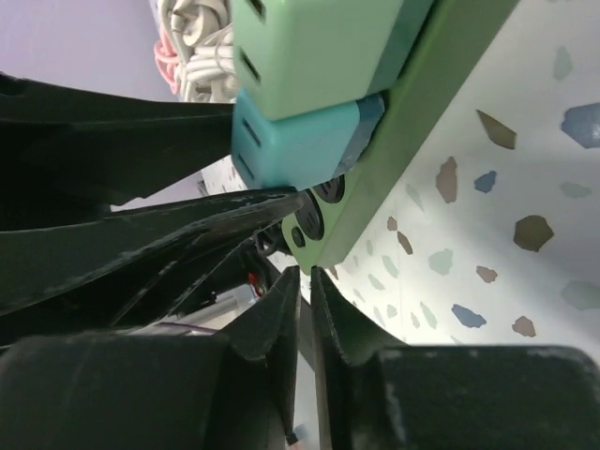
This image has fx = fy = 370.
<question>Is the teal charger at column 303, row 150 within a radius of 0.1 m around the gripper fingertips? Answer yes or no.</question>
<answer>yes</answer>
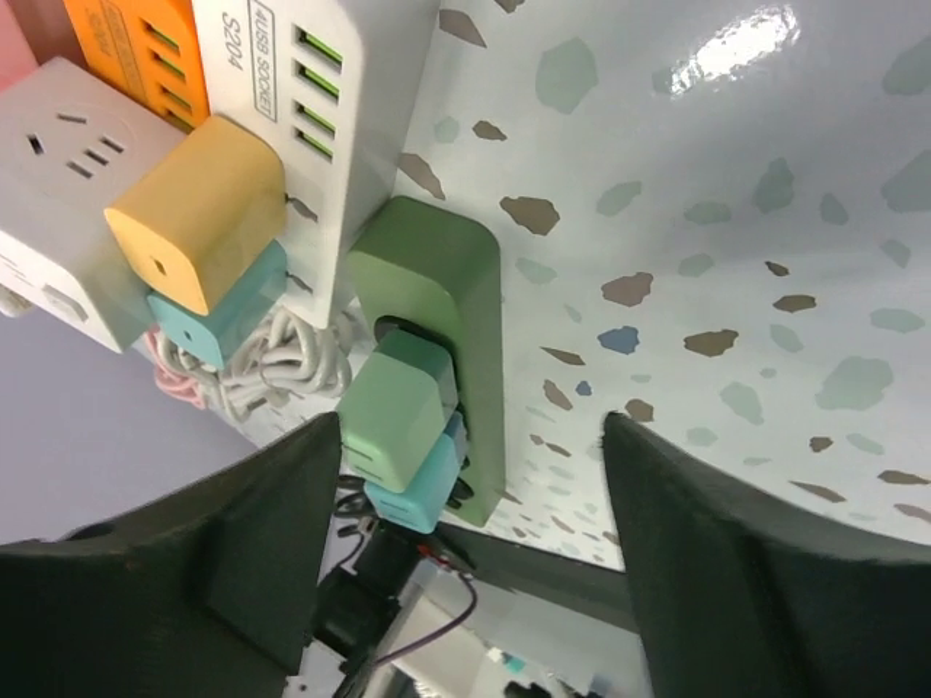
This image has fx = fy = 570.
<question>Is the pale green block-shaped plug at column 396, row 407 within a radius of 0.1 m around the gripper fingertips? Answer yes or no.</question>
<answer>yes</answer>
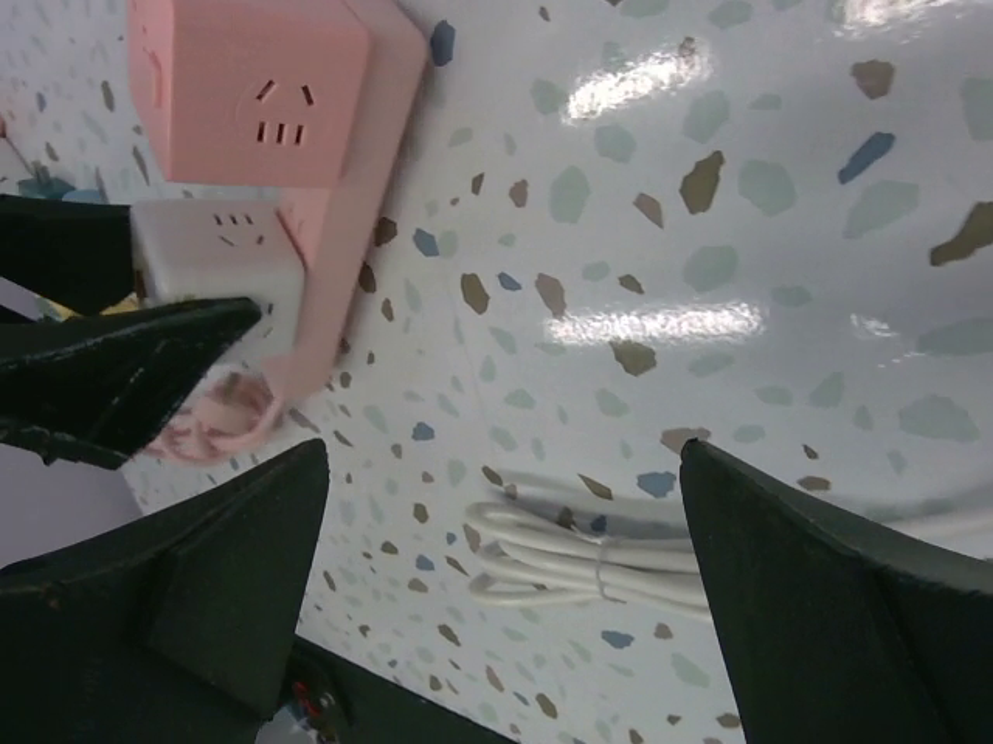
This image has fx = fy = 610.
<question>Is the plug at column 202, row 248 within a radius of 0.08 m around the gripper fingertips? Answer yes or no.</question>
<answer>no</answer>
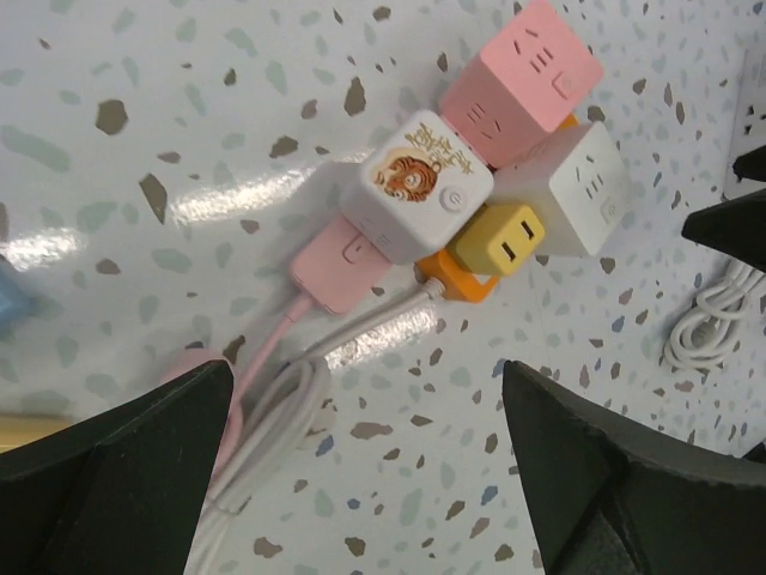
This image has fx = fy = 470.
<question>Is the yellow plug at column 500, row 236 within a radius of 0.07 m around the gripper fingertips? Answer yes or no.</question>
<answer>no</answer>
